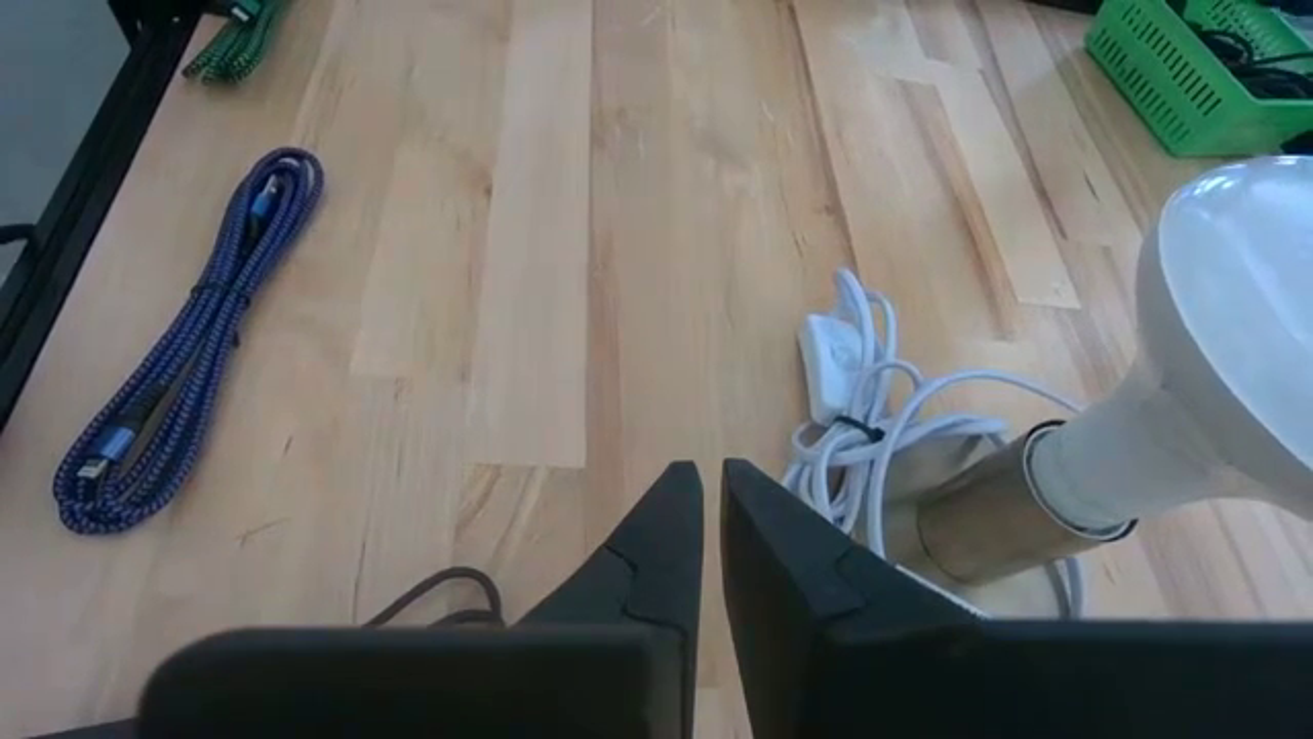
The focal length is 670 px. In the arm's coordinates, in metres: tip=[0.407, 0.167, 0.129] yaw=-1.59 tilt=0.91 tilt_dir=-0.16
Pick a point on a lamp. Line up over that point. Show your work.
Lamp: at (1211, 391)
Spot straight below the gripper: (605, 636)
Gap right in the picture ≈ 0.094 m
Gap up in the picture ≈ 0.021 m
Picture right, in the arm's axes = (cos(yaw), sin(yaw)) = (cos(-1.59), sin(-1.59)) = (-0.019, -1.000)
Picture up, in the arm's axes = (-sin(yaw), cos(yaw)) = (1.000, -0.019)
Move = gap right × picture right + gap up × picture up = 0.094 × (-0.019, -1.000) + 0.021 × (1.000, -0.019) = (0.019, -0.094) m
Target = tip + move = (0.407, 0.167) + (0.019, -0.094) = (0.426, 0.073) m
Length of the move = √(0.019² + (-0.094)²) = 0.096 m
Lined up to begin with (within 0.02 m)? 0.096 ≥ 0.02, so no
